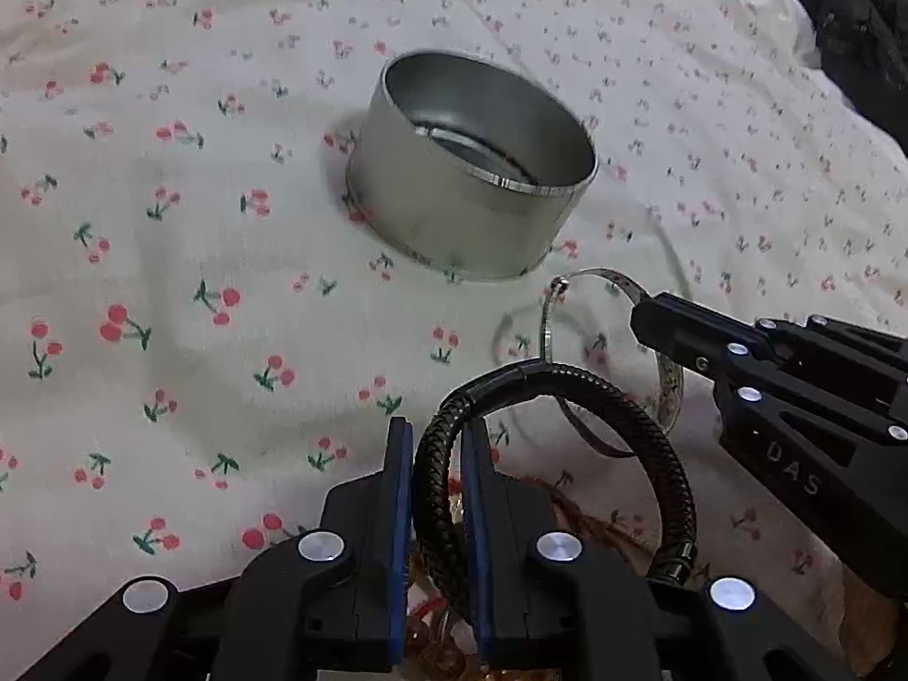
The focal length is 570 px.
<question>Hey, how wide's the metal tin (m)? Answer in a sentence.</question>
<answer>I'd put it at 0.088 m.</answer>
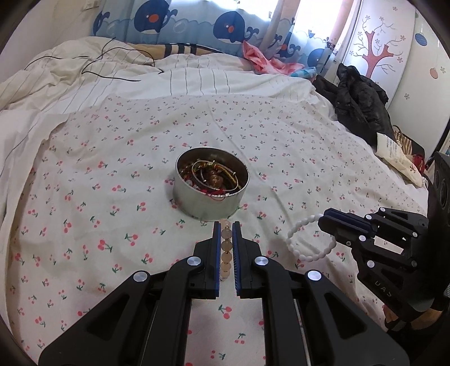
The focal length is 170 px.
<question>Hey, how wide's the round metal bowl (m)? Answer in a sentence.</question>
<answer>I'd put it at 0.083 m.</answer>
